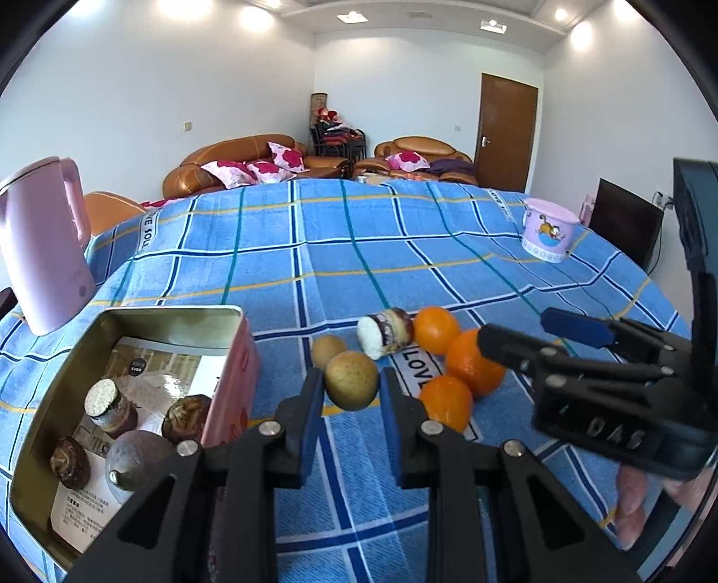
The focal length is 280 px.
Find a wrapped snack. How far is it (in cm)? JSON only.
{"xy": [386, 332], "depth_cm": 18.8}
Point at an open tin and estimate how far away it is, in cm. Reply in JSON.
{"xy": [135, 314], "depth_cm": 17.5}
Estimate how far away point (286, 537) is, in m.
0.10
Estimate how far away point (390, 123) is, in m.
3.44
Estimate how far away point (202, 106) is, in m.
1.88
